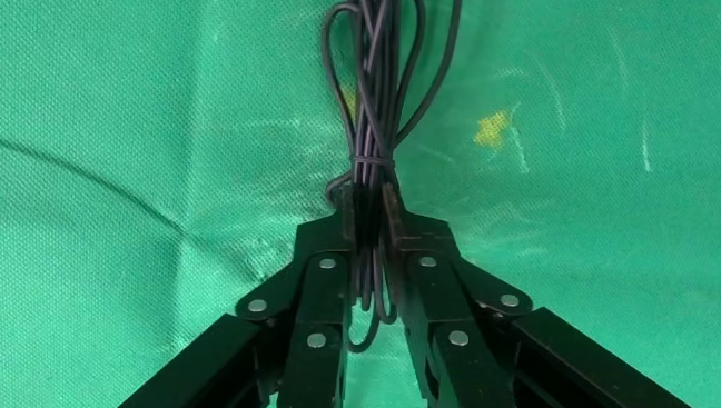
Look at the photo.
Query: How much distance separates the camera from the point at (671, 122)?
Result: around 0.211 meters
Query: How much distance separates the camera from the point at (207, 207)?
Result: around 0.180 meters
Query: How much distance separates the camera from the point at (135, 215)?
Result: around 0.175 meters
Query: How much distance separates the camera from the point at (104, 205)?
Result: around 0.172 meters
